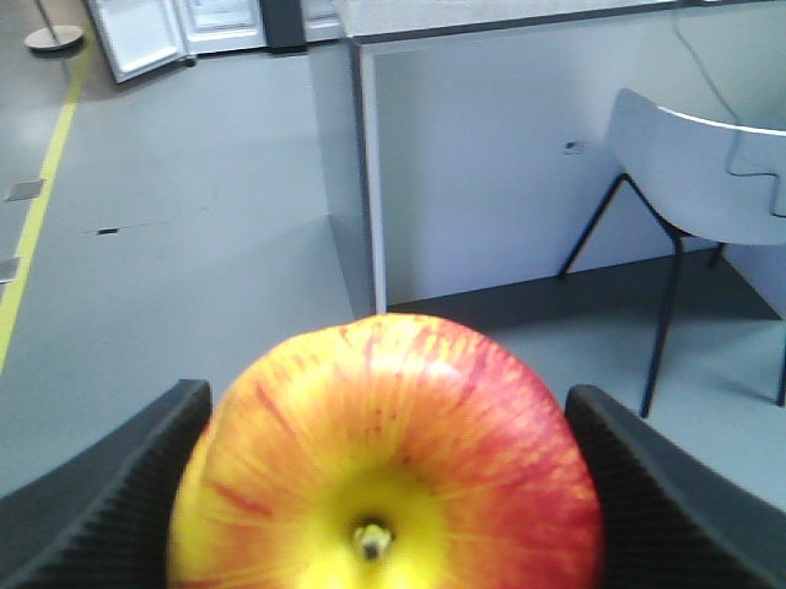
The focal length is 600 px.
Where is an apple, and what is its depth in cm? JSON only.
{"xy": [386, 453], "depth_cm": 9.2}
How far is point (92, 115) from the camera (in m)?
2.59
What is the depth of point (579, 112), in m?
1.42
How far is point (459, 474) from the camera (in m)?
0.09
